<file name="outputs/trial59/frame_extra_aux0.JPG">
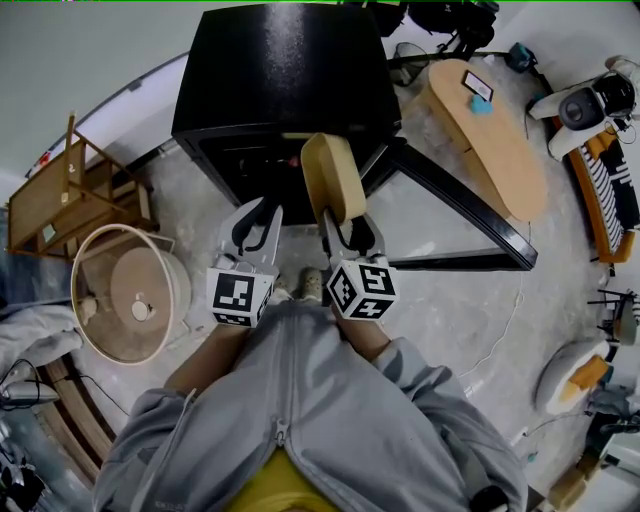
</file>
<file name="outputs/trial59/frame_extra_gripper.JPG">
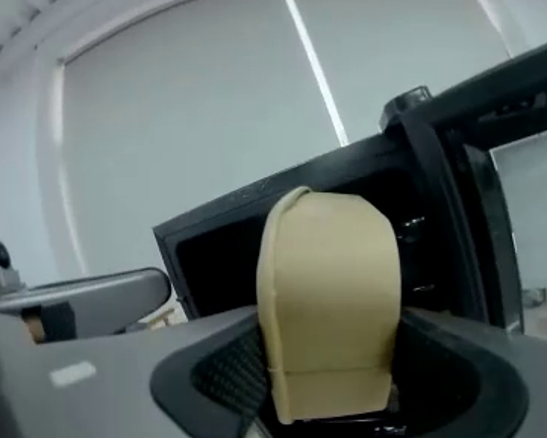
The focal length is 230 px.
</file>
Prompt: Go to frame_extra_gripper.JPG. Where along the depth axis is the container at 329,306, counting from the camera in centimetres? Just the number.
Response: 9

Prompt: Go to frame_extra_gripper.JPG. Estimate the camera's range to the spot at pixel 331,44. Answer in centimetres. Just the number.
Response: 112

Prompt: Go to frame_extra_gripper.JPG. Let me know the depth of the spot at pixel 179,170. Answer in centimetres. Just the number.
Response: 124

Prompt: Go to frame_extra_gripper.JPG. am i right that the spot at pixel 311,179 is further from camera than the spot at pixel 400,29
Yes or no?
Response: No

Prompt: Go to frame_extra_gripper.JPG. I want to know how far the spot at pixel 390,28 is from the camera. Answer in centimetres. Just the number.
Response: 107

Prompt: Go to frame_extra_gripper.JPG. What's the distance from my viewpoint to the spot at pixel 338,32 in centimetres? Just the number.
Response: 110

